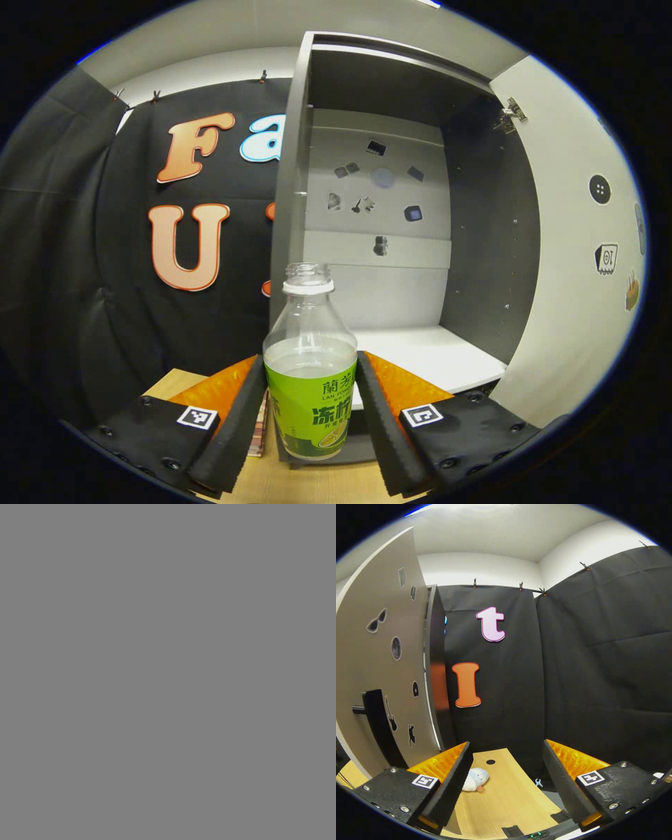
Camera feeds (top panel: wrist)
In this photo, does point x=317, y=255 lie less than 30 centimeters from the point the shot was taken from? No
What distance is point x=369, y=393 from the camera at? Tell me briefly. About 9.2 centimeters.
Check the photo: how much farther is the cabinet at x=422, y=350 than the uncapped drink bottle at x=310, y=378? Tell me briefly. Depth difference is 27.6 centimeters.
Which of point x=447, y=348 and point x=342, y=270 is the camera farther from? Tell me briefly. Point x=342, y=270, I'd say.
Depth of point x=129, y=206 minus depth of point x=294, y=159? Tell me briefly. 39.4 centimeters.
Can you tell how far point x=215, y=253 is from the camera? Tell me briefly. About 63.6 centimeters.
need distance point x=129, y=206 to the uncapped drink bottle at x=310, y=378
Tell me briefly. About 97.4 centimeters apart.
